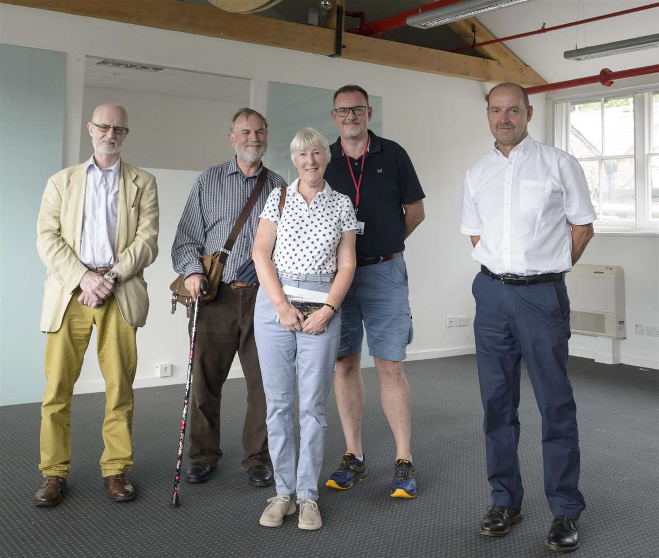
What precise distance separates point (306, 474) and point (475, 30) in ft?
18.9

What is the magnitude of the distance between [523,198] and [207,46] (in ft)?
12.6

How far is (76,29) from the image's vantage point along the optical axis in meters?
5.14

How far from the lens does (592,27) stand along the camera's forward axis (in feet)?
21.5

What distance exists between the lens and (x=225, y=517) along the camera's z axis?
3.01m

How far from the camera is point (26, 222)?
501 centimetres

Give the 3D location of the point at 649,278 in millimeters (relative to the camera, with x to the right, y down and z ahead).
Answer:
(3231, -3, 6867)

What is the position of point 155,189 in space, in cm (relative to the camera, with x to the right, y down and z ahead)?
(-86, -44, 334)

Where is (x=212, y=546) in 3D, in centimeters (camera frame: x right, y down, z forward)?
(-47, 107, 273)

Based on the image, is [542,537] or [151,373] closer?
[542,537]

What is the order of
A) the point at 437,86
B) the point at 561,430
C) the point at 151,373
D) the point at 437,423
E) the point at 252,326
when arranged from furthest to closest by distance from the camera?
the point at 437,86, the point at 151,373, the point at 437,423, the point at 252,326, the point at 561,430

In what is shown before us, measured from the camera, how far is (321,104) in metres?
6.42

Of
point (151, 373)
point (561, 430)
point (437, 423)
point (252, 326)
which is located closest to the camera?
point (561, 430)

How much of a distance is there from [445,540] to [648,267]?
16.5ft

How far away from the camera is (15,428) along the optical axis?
4.41 m

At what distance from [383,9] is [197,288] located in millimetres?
5188

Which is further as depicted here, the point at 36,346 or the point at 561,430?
the point at 36,346

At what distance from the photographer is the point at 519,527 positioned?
2.94 meters

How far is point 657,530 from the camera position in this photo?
9.61 feet

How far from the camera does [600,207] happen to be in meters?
7.56

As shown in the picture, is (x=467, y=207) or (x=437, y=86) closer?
(x=467, y=207)

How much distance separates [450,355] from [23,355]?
4.31m

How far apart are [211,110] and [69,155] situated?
226 centimetres
